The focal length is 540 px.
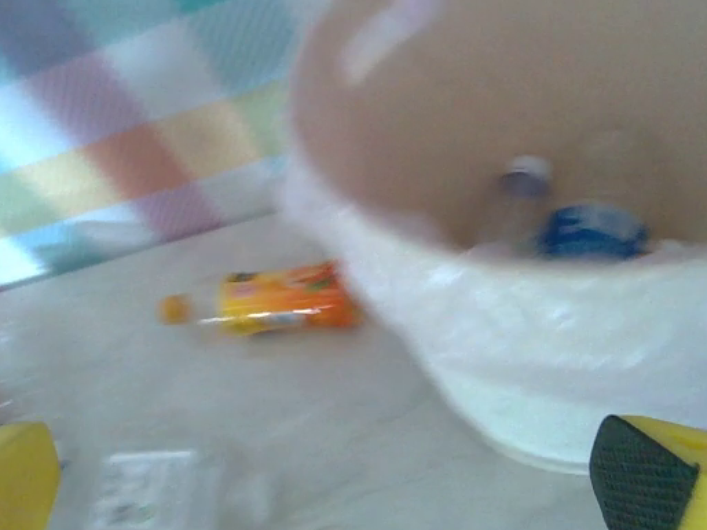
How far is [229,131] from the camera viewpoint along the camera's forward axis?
54.7cm

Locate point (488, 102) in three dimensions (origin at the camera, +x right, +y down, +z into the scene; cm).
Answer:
(9.4, -11.4, 38.1)

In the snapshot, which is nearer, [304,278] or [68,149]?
[304,278]

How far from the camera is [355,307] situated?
0.51 meters

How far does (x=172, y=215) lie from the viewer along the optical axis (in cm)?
63.9

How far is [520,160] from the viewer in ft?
1.39

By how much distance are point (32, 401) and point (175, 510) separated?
11.04 inches

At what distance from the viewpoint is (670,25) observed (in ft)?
1.06

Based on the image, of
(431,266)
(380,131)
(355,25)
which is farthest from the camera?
(380,131)

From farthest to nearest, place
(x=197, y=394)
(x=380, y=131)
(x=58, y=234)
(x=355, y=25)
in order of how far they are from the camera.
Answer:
(x=58, y=234), (x=197, y=394), (x=380, y=131), (x=355, y=25)

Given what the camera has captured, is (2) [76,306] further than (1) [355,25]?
Yes

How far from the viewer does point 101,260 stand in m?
0.69

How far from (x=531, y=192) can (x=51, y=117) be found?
0.46 m

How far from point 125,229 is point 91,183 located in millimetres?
80

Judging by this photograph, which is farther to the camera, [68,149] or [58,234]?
[58,234]

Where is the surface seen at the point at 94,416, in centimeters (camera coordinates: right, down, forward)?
(-27.0, 15.8, 54.9)

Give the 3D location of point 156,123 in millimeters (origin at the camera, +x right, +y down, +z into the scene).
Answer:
(-201, -144, 530)

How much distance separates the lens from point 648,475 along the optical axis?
0.08 meters

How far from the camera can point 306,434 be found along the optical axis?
476 millimetres

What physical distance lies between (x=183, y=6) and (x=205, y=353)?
1.089 ft

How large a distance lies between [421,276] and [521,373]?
51 millimetres

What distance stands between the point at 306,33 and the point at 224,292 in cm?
28.9

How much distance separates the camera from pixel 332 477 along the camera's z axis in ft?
1.47
